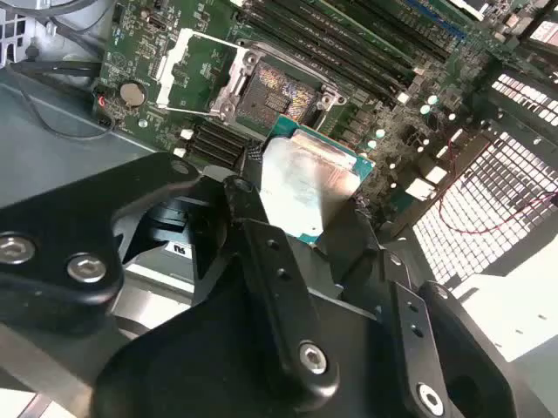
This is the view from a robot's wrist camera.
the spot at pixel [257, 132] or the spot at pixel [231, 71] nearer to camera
The spot at pixel [231, 71].

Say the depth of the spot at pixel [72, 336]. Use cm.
5.7cm.

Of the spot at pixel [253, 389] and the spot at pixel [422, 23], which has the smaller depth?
The spot at pixel [253, 389].

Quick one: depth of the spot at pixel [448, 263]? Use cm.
27.1cm.

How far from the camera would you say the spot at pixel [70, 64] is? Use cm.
29.1cm.

